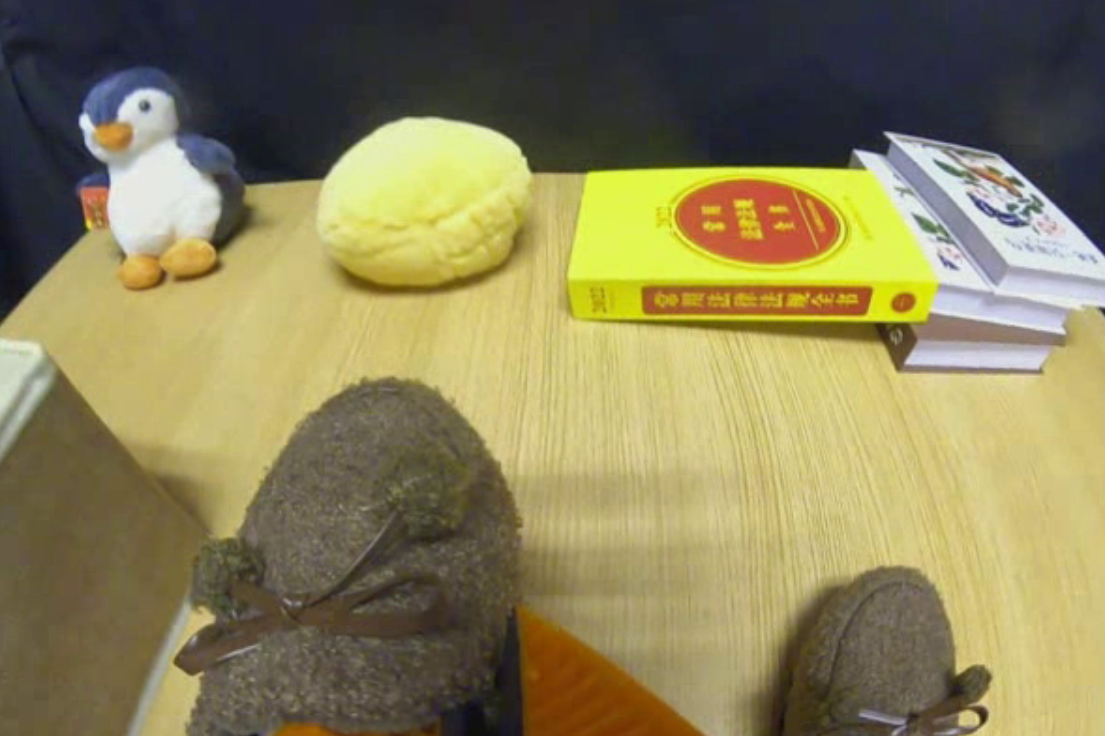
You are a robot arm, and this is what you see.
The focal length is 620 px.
1. How wide must the gripper open to fit around the yellow cushion? Use cm.
About 15.7 centimetres.
2. What's the range from the camera to the bench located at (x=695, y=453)? Use cm.
It's roughly 34.2 centimetres from the lens.
3. Tell me how far into the scene the yellow cushion sits, measured from the camera. Use cm.
I'd estimate 41.9 centimetres.
4. Need depth of the brown fuzzy shoe from the camera. Use cm.
Roughly 11.9 centimetres.
5. Work out how far the toy penguin is from the camera's viewpoint. Use cm.
Looks like 47.5 centimetres.
